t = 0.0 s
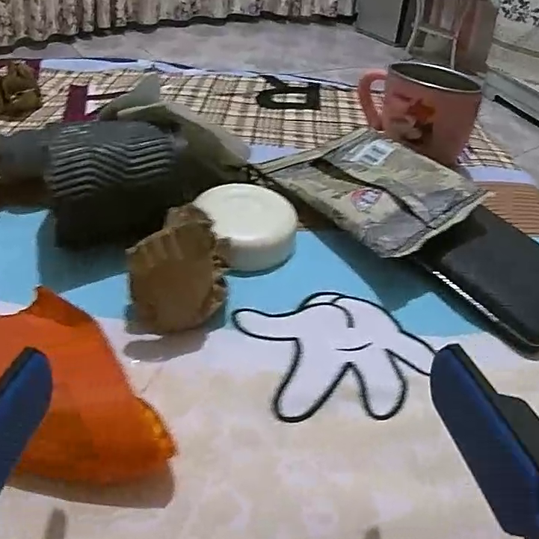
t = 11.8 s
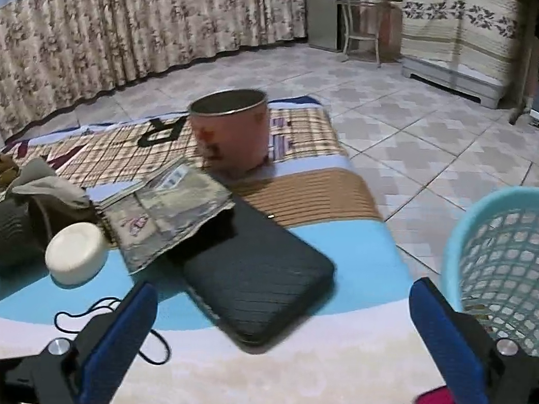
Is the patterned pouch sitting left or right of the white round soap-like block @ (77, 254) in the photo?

right

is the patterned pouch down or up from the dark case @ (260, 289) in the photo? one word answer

up

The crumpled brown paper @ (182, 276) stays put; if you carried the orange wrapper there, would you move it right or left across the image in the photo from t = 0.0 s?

right

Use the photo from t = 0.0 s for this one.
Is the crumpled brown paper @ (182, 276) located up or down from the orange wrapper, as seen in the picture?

up

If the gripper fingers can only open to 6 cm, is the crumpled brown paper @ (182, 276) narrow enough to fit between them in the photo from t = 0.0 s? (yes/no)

yes

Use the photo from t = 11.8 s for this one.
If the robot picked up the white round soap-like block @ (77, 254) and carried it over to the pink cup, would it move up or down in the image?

up

